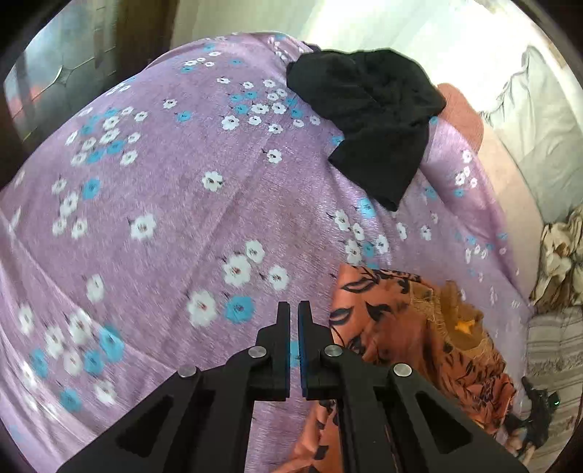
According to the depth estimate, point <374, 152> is 26 centimetres from the camera.
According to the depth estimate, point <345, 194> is 25 centimetres from the camera.
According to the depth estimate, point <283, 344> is 8 centimetres from the camera.
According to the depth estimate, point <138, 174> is 17 centimetres from the camera.
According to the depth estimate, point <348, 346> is 16 centimetres from the camera.
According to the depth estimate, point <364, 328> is 17 centimetres from the camera.
